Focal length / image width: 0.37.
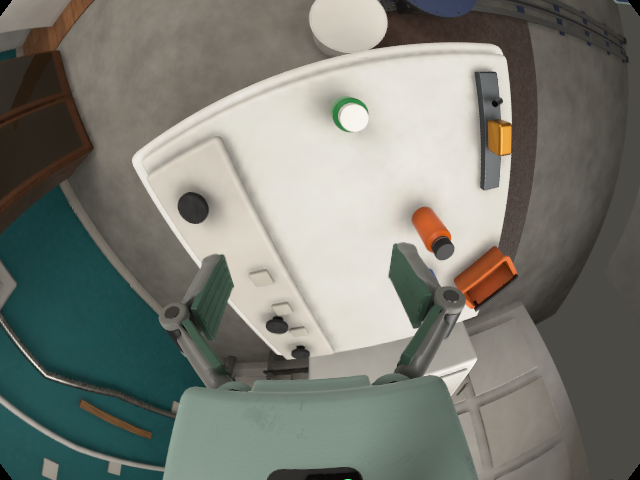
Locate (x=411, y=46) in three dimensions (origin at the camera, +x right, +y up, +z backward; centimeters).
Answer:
(13.1, 27.7, -23.8)

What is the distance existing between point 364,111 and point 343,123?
24 mm

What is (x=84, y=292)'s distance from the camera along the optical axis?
3.817 ft

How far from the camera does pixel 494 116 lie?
0.253 metres

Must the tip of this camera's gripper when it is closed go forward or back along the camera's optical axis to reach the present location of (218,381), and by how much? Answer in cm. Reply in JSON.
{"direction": "back", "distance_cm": 6.8}

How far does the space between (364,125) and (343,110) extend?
26 millimetres

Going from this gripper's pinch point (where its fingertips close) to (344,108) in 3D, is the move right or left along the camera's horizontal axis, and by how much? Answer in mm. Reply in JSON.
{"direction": "right", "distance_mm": 30}

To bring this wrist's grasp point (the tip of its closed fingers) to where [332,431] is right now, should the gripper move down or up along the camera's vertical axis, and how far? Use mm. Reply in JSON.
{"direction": "down", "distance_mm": 27}

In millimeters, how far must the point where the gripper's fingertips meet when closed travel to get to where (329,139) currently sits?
227

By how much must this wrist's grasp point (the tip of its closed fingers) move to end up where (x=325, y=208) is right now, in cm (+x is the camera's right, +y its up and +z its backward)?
(1.5, 6.5, -23.3)

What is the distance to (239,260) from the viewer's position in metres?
0.409

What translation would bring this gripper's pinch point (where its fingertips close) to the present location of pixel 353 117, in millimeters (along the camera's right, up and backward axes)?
(39, 135, -73)

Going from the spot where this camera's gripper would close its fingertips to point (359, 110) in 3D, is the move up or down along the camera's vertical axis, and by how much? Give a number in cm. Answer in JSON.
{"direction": "up", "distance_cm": 14.1}

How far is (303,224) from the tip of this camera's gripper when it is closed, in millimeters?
255

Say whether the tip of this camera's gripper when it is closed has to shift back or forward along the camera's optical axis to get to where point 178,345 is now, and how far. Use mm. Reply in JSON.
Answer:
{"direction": "back", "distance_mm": 48}

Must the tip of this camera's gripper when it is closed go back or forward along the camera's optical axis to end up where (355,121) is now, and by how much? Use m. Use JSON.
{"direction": "forward", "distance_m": 0.075}

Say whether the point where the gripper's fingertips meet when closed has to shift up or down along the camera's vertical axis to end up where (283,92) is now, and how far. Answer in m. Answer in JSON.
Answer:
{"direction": "up", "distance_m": 0.206}

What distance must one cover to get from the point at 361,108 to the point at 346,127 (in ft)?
0.081

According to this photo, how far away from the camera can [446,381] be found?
2.804 ft

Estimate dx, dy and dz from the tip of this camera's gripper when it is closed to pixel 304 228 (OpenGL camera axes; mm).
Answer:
(-20, 34, -256)
